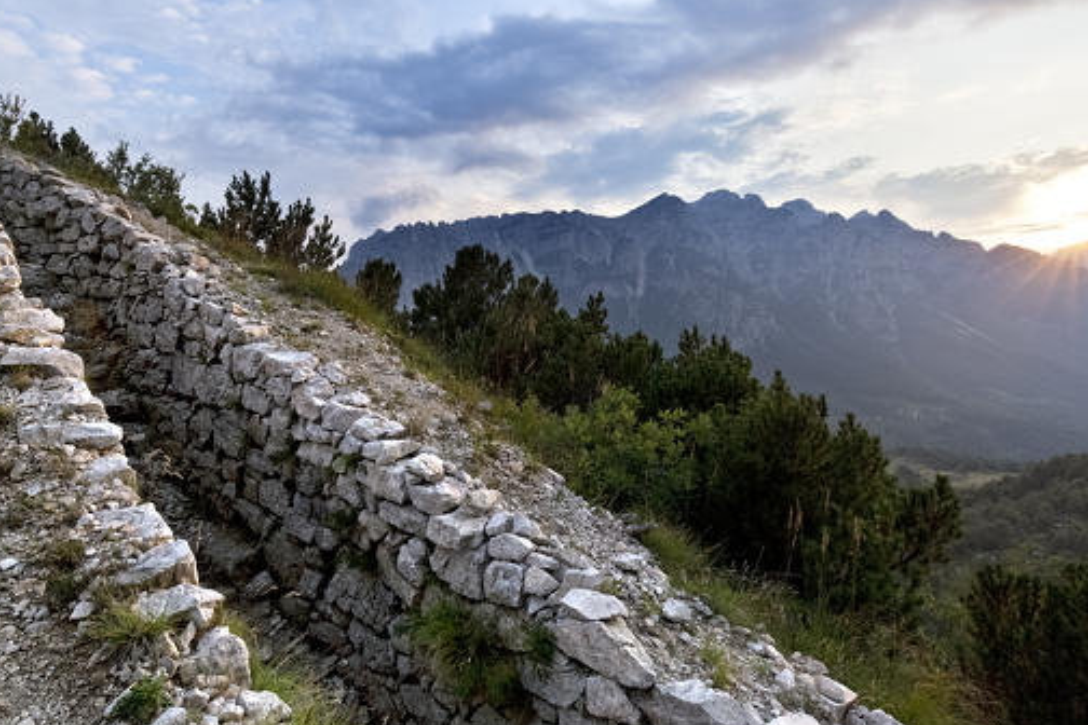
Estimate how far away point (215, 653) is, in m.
2.889
